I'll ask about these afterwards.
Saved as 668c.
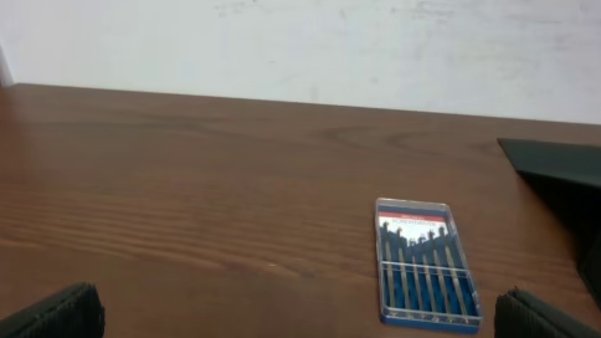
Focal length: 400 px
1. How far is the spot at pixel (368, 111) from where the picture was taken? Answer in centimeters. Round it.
60 centimetres
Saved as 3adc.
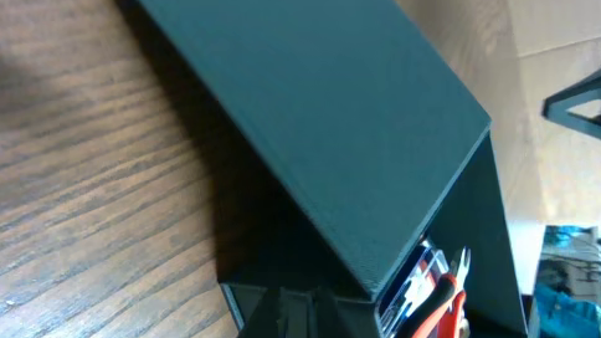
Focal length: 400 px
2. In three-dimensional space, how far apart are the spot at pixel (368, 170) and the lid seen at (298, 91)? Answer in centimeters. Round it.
4 centimetres
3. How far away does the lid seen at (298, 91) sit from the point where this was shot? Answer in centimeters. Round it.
17 centimetres
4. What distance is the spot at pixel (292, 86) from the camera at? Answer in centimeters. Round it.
17 centimetres
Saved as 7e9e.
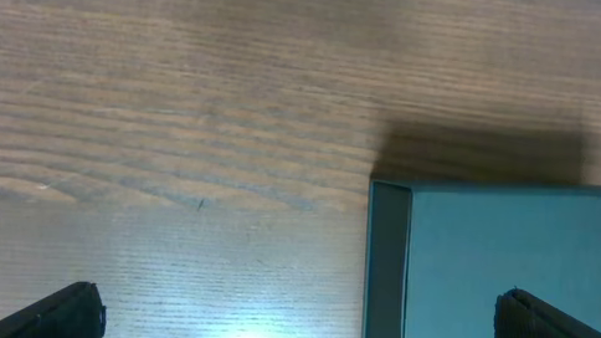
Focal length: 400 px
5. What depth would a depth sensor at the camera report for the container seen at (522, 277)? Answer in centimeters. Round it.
26 centimetres
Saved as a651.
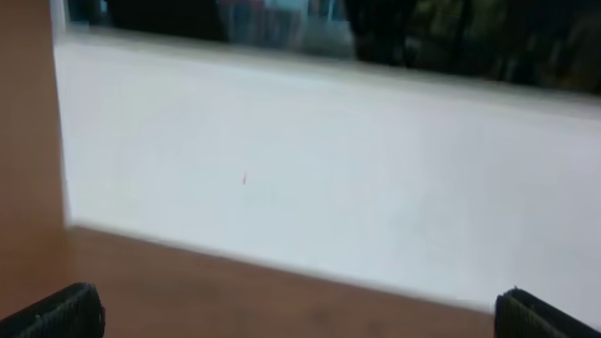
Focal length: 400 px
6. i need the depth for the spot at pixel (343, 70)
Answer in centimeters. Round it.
61 centimetres
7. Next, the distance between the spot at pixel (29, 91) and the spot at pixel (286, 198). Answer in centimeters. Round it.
46 centimetres
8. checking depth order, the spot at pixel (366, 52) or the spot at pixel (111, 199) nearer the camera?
the spot at pixel (366, 52)
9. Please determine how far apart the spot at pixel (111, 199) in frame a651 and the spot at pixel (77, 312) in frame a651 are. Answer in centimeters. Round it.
77 centimetres
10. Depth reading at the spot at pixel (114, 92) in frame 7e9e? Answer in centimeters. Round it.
30 centimetres
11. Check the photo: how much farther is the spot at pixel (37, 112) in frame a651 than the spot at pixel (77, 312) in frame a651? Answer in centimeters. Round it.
61 centimetres
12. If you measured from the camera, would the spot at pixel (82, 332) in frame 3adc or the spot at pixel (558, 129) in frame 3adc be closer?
the spot at pixel (82, 332) in frame 3adc
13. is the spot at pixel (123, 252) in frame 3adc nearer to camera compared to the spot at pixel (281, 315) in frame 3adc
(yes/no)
no
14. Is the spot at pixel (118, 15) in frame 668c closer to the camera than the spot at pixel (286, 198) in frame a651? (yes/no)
yes
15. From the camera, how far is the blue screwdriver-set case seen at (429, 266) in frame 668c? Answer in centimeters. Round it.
32 centimetres
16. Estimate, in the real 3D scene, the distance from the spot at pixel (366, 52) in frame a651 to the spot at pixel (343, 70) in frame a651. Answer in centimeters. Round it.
4 centimetres
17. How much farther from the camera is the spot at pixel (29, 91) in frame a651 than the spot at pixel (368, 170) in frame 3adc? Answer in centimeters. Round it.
50 centimetres
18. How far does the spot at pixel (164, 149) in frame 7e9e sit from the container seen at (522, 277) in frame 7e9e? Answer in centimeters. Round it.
27 centimetres
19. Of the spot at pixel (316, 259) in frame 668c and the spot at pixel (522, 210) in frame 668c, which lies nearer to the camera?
the spot at pixel (316, 259) in frame 668c
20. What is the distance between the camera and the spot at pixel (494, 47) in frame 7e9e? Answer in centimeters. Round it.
35 centimetres
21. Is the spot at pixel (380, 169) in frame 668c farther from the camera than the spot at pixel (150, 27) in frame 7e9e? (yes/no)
yes
